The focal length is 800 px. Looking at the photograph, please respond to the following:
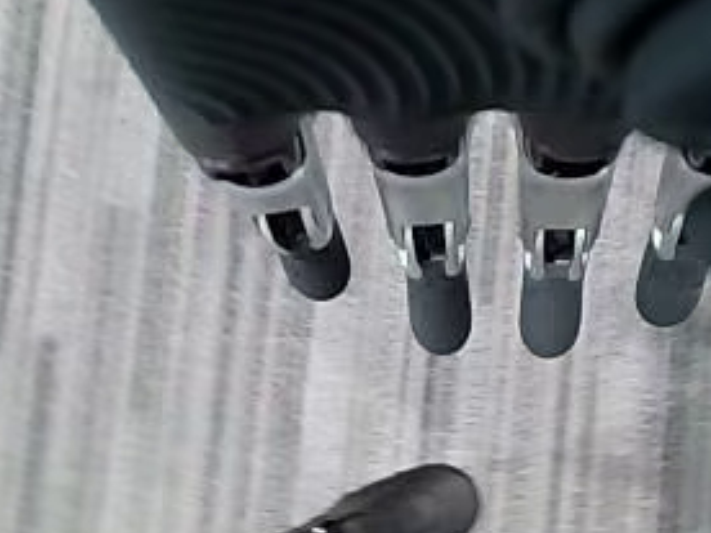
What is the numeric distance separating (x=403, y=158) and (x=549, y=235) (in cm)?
4.3

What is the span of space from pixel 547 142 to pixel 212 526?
468 millimetres

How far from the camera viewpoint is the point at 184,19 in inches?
3.43

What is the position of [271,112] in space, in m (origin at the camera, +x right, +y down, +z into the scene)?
(-0.009, -0.017, 0.101)

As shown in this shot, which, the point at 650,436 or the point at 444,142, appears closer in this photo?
the point at 444,142

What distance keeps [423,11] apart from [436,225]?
0.087 m

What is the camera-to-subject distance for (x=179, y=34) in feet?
0.294

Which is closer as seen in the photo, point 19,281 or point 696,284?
point 696,284

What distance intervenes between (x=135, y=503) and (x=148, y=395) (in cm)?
7.0

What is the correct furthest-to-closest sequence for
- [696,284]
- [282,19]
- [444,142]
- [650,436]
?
1. [650,436]
2. [696,284]
3. [444,142]
4. [282,19]

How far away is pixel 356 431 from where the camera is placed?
0.538 meters

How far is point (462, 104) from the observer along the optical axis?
0.093 meters

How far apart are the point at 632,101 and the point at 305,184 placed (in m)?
0.089

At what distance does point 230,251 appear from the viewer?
0.567 metres

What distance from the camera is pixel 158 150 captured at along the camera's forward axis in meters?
0.583

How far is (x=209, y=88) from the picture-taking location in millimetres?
99

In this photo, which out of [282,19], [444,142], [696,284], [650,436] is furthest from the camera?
[650,436]

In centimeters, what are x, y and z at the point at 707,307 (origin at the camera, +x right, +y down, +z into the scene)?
(24.8, 2.5, 54.7)

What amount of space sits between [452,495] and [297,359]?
13.8 cm

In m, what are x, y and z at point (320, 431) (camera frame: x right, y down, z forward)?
(-0.024, 0.109, 0.539)

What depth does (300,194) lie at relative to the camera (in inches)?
6.13

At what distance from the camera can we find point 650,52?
66 mm

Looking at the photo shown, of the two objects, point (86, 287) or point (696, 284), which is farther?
point (86, 287)
